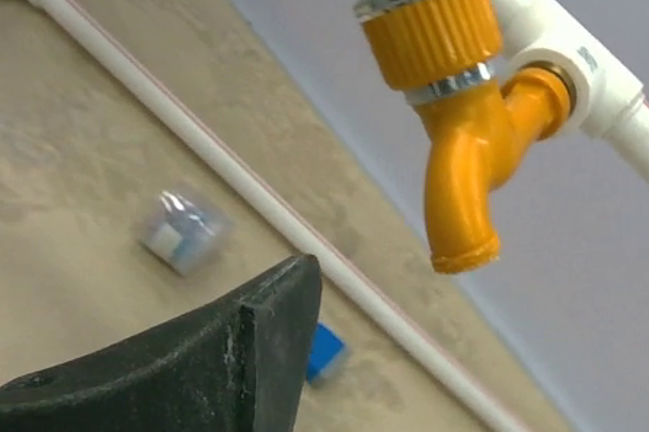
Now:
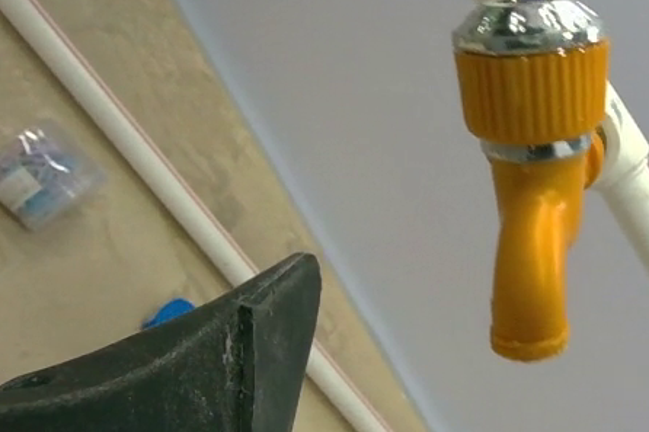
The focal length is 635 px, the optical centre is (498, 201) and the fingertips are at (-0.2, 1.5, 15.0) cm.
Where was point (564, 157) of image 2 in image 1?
[463, 89]
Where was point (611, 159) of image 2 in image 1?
[585, 99]
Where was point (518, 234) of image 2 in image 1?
[438, 165]
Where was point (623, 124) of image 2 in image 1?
[598, 67]
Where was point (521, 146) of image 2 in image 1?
[424, 87]
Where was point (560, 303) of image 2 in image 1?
[480, 220]
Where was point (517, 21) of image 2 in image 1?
out of view
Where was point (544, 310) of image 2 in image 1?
[464, 227]
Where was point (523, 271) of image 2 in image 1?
[444, 196]
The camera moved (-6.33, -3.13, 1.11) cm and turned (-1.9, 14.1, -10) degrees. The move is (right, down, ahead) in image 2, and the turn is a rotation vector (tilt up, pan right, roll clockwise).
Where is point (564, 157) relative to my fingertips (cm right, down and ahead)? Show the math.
Same point in image 1: (463, 89)
Lens distortion: small
Corrected for the turn = (463, 89) rotated by (1.9, -14.1, 10) degrees = (324, 43)
Shift in x = 324 - 564 = -240 px
Pixels from centre = 324 - 498 = -174 px
Depth = (focal length * move right - pixels from centre * move ahead) / shift = (635 * (-6.33) - (-174) * 1.11) / (-240) = (-4019.55 - (-193.14)) / (-240) = -3826.41 / (-240) = 15.9 cm
Right of the camera = (x - centre x) * depth / focal length = (564 - 498) * 15.9 / 635 = 1.7 cm
Down from the camera = (y - centre y) * depth / focal length = (157 - 201) * 15.9 / 635 = -1.1 cm
From the fingertips = (right, down, depth) - fingertips = (1.7, -1.1, 15.9) - (-0.2, 1.5, 15.0) = (1.9, -2.6, 0.9) cm
Would closing now pinch that exact spot? no
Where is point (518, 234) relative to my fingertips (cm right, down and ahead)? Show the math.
Same point in image 1: (438, 165)
Lens distortion: small
Corrected for the turn = (438, 165) rotated by (1.9, -14.1, 10) degrees = (283, 117)
Shift in x = 283 - 518 = -235 px
Pixels from centre = 283 - 498 = -215 px
Depth = (focal length * move right - pixels from centre * move ahead) / shift = (635 * (-6.33) - (-215) * 1.11) / (-235) = (-4019.55 - (-238.65)) / (-235) = -3780.9 / (-235) = 16.1 cm
Right of the camera = (x - centre x) * depth / focal length = (518 - 498) * 16.1 / 635 = 0.5 cm
Down from the camera = (y - centre y) * depth / focal length = (234 - 201) * 16.1 / 635 = 0.8 cm
From the fingertips = (right, down, depth) - fingertips = (0.5, 0.8, 16.1) - (-0.2, 1.5, 15.0) = (0.7, -0.7, 1.1) cm
Would closing now pinch that exact spot? maybe
